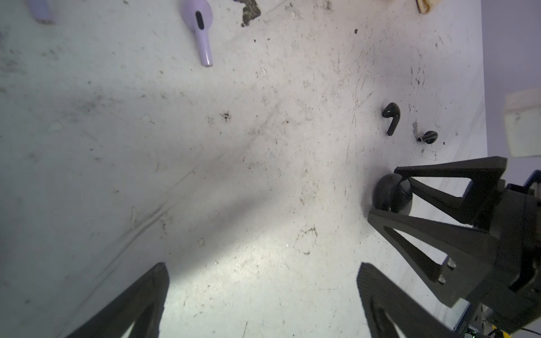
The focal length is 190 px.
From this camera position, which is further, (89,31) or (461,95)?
(461,95)

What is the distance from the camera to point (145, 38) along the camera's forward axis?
98 millimetres

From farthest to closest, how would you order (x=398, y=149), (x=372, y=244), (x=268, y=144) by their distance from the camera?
1. (x=398, y=149)
2. (x=372, y=244)
3. (x=268, y=144)

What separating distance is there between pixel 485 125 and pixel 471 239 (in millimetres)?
473

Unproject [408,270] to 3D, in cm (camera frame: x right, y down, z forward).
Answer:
(18.3, 12.4, 24.2)

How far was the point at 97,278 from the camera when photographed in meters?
0.089

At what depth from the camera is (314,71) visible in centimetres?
15.8

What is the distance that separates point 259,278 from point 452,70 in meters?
0.430

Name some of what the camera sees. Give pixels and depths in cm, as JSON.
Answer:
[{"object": "lilac earbud", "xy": [199, 31], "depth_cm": 10.1}]

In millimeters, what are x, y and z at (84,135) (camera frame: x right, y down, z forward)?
(-82, -13, 87)

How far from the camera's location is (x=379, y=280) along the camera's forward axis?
0.081 metres

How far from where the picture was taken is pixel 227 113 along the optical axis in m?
0.121

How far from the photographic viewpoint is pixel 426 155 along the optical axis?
26.9cm

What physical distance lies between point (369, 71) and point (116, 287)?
10.13 inches

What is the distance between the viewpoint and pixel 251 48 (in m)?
0.129

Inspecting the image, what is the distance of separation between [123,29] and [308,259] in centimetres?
18.1

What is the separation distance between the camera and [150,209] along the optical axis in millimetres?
100

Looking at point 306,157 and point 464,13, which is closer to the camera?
point 306,157
